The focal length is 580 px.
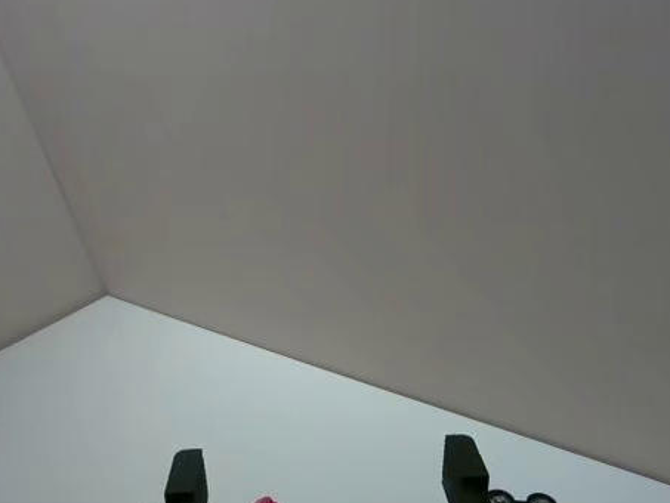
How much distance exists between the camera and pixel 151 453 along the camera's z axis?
50.8 cm

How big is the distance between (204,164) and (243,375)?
214 mm

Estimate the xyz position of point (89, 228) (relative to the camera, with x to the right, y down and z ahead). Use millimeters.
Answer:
(-346, -32, 810)

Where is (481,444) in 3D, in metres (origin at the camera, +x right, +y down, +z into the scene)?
(0.112, 0.148, 0.442)

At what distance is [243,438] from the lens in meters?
0.501

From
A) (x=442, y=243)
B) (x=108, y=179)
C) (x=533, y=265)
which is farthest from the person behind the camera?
(x=108, y=179)

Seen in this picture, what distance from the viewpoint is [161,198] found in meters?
0.639

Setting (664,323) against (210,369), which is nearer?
(664,323)

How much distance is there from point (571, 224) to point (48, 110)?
0.638 metres

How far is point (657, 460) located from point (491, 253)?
0.560ft

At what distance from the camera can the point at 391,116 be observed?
0.400 m

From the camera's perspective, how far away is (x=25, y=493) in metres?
0.496

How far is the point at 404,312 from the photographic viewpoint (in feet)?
1.574

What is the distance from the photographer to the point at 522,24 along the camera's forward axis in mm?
317

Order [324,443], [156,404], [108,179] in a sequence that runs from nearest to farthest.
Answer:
[324,443] < [156,404] < [108,179]

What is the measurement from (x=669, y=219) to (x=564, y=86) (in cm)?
8.8

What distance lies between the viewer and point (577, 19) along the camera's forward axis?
0.978 ft

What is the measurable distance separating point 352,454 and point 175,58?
1.218ft

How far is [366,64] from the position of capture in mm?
396

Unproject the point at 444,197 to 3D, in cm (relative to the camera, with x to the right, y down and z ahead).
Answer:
(7.4, -3.6, 40.1)

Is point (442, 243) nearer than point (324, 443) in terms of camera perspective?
Yes

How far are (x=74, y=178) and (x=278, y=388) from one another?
16.56 inches
